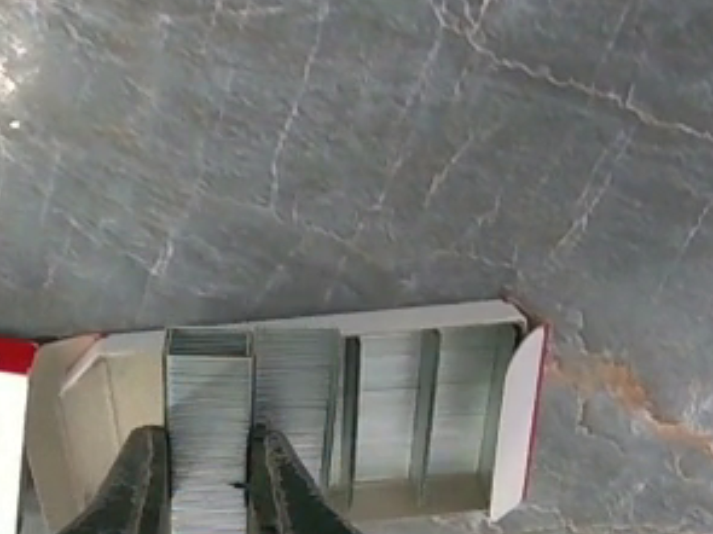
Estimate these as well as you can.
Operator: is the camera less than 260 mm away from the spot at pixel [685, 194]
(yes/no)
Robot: Yes
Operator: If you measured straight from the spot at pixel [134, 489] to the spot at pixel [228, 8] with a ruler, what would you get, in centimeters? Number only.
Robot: 6.5
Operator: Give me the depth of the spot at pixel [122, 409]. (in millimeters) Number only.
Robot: 154
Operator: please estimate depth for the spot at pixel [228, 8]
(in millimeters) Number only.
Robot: 130
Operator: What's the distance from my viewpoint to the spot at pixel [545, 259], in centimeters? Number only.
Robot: 15.8
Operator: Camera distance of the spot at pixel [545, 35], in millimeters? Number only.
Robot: 140
